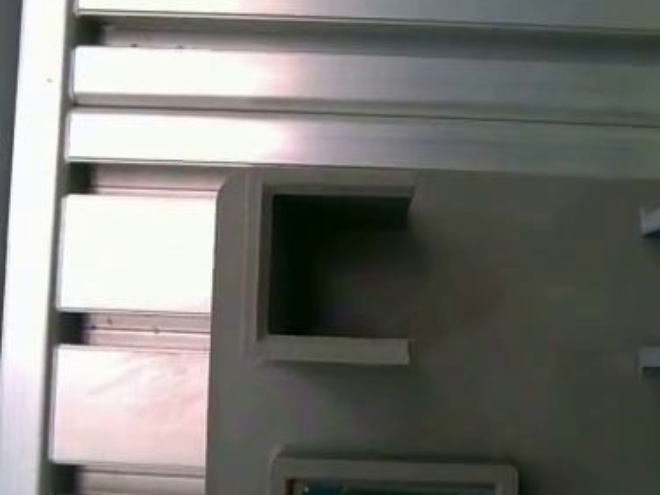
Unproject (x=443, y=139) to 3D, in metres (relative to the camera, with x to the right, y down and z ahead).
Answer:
(0.030, -0.028, 0.187)

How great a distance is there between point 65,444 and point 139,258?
0.053 meters

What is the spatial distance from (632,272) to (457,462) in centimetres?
6.5

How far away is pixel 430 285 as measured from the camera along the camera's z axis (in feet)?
0.575

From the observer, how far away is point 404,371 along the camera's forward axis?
172 mm

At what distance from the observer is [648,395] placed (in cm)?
16.9

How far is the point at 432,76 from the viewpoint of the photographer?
18.9cm

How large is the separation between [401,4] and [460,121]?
35mm

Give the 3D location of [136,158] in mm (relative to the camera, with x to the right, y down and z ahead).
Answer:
(-52, -23, 190)

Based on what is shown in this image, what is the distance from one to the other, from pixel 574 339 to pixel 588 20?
8.5cm

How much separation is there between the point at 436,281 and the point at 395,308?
0.48 inches

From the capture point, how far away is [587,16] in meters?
0.188

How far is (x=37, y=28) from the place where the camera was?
19.4cm

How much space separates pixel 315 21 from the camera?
7.50 inches

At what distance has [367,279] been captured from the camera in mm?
176

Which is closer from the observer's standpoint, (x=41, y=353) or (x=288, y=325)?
(x=288, y=325)

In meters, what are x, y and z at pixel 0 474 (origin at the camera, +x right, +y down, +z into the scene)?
(-0.087, 0.060, 0.181)

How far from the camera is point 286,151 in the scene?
0.617 ft

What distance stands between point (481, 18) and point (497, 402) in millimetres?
101

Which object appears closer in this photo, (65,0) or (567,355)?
(567,355)
